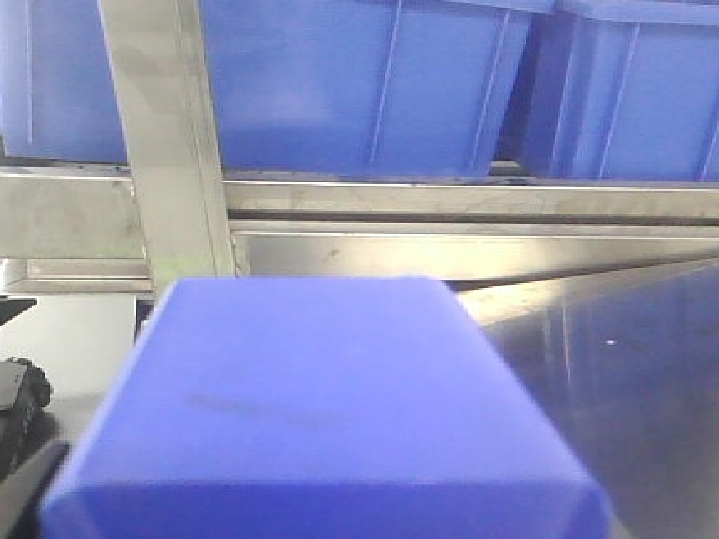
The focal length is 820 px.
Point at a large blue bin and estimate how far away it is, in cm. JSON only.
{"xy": [651, 89], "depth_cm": 69.6}
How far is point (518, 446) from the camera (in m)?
0.07
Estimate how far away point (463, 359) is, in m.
0.09
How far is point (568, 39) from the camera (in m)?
0.69
